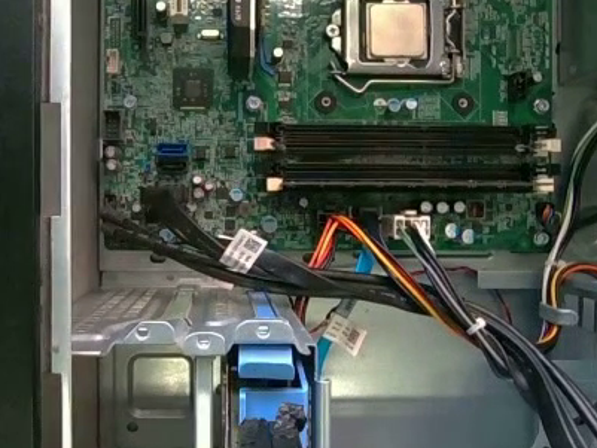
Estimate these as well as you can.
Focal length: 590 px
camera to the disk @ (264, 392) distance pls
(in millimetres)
178 millimetres
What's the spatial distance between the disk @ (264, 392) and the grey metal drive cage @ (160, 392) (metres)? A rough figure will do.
0.17 metres
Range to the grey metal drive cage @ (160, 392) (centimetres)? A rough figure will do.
32 centimetres
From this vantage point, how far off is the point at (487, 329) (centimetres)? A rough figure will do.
28 centimetres
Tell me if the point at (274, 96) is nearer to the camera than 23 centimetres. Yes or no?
no
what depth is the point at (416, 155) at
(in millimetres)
322 millimetres
